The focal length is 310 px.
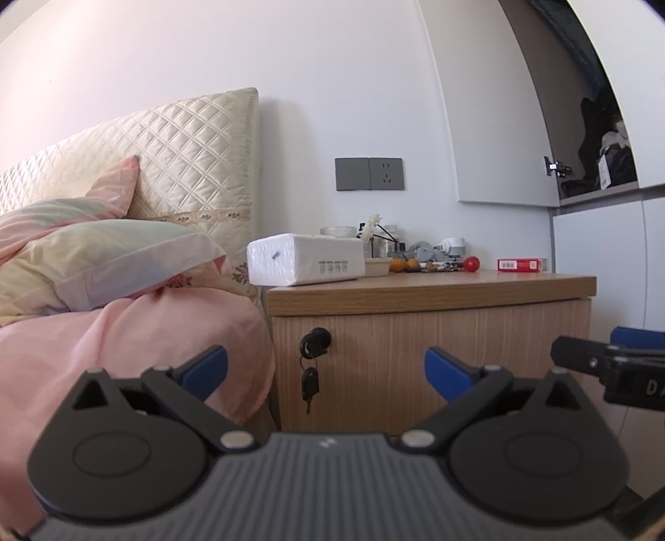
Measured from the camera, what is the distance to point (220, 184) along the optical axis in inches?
23.32

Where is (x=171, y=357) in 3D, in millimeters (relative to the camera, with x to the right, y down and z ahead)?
(-145, 73, 247)

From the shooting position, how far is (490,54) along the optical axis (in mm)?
671

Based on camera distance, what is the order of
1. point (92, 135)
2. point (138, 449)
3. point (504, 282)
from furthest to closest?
point (92, 135) > point (504, 282) > point (138, 449)

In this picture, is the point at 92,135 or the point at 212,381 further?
the point at 92,135

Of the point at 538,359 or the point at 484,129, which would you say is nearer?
the point at 538,359

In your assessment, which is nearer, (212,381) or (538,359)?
(212,381)

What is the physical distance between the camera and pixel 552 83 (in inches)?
26.30

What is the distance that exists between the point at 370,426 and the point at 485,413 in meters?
0.26

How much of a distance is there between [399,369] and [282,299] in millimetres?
136

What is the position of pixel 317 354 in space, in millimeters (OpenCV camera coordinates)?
(-12, 72, 279)

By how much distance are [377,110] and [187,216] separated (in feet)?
1.76

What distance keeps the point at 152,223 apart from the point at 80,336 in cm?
24.9

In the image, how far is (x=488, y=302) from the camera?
28.3 cm

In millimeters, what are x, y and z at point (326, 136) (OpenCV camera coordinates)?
(-12, -353, 721)

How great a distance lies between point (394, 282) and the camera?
347 mm

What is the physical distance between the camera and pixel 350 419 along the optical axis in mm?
301

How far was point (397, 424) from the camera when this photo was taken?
0.30m

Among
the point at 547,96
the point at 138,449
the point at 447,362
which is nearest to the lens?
the point at 138,449

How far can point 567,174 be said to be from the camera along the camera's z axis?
2.235ft

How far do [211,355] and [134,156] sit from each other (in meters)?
0.70

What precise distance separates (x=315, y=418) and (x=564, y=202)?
851 millimetres

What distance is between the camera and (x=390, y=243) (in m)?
0.67
